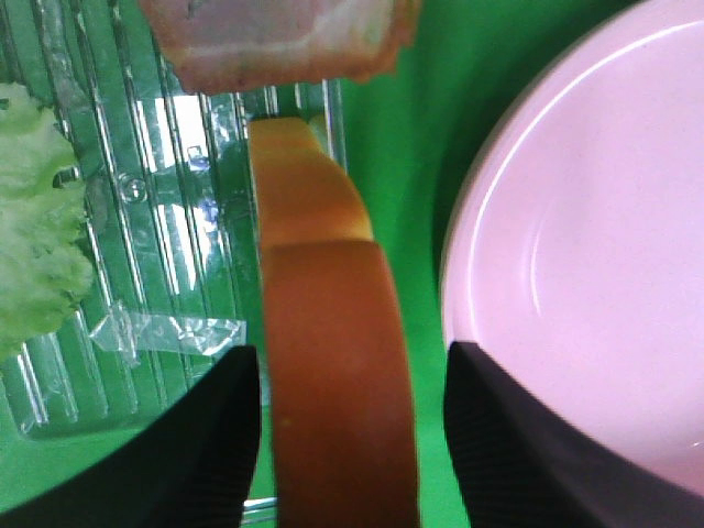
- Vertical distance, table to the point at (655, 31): 2 cm
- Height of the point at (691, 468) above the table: 2 cm
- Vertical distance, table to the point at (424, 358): 0 cm
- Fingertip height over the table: 9 cm
